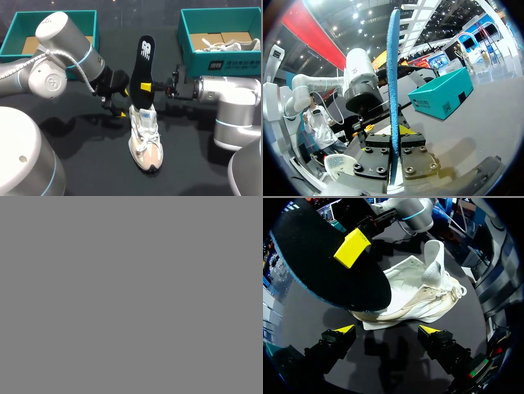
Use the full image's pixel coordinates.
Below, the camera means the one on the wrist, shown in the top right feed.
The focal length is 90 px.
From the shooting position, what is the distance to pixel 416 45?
23.710ft

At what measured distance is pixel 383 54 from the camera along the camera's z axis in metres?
6.787

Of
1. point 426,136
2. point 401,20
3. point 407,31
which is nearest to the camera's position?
point 426,136

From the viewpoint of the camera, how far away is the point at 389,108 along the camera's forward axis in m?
0.189

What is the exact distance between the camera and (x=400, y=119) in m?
0.183

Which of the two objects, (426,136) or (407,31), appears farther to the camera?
(407,31)

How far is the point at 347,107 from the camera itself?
153mm

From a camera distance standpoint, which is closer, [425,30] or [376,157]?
[376,157]

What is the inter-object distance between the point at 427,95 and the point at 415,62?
773.1 cm

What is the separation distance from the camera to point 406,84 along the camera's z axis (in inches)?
105.14

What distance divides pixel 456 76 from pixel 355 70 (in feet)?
1.376

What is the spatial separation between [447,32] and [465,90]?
1012.8 centimetres

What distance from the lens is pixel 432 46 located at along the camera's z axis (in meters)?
7.300

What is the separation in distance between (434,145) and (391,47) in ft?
0.900

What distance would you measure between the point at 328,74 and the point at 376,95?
313.79 inches

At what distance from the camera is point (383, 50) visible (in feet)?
22.876

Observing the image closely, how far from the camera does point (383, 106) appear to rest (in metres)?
0.196

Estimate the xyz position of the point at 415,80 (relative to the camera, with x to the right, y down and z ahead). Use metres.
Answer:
(0.217, -0.143, 0.856)

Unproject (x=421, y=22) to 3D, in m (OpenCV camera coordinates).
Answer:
(2.275, -6.122, 5.256)

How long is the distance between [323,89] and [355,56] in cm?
39.5

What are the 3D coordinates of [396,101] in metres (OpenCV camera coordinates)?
(0.002, 0.006, 0.083)

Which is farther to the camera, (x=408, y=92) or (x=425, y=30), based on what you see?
(x=425, y=30)

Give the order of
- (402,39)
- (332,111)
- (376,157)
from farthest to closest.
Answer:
(402,39) > (332,111) > (376,157)
